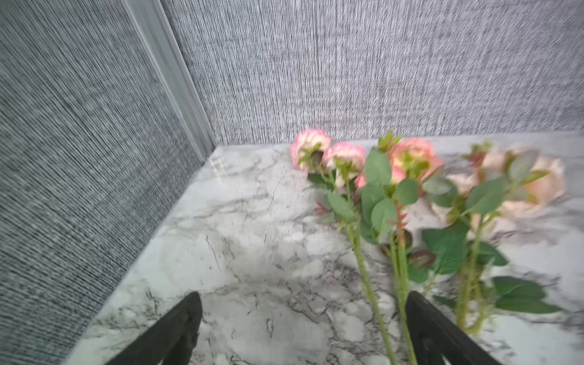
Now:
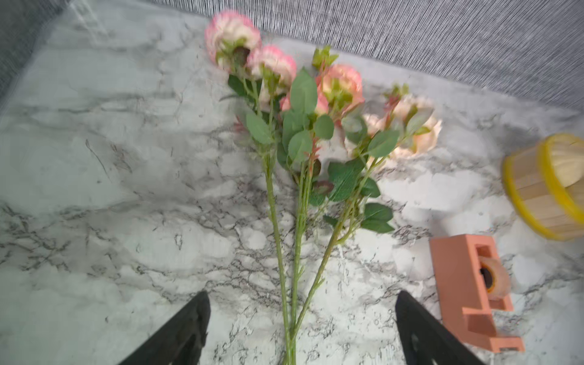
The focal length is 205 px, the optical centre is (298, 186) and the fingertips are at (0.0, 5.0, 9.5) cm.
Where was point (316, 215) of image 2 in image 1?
[423, 295]
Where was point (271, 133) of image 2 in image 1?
[351, 208]
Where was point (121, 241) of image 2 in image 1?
[220, 326]
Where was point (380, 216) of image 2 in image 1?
[524, 292]
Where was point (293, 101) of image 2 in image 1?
[368, 177]
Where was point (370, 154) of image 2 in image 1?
[472, 212]
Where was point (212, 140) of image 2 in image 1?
[298, 225]
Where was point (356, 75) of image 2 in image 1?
[426, 144]
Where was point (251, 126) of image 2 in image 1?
[332, 201]
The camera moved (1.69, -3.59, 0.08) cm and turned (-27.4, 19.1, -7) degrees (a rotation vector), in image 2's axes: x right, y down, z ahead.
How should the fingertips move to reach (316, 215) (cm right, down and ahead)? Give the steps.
In image 1: (423, 295)
Lens distortion: small, but non-square pixels can throw off triangulation
Depth by eye ≈ 26.2 cm
Right of the camera ≈ 2.3 cm
Down from the camera ≈ 3.5 cm
Offset = (right, down, depth) - fingertips = (2.3, 3.5, 26.2) - (0.0, 5.0, 9.5) = (2.3, -1.5, 16.7) cm
If I closed now, would that point be between the fingertips? no
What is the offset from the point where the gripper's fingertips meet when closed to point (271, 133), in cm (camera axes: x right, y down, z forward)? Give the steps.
In image 1: (351, 208)
Lens distortion: small, but non-square pixels can throw off triangulation
Depth by eye ≈ 25.0 cm
Right of the camera ≈ -3.3 cm
Down from the camera ≈ -6.1 cm
Offset = (right, down, depth) - fingertips = (-3.3, -6.1, 25.0) - (0.0, 5.0, 9.5) = (-3.3, -11.1, 15.5) cm
If I closed now, would that point be between the fingertips? no
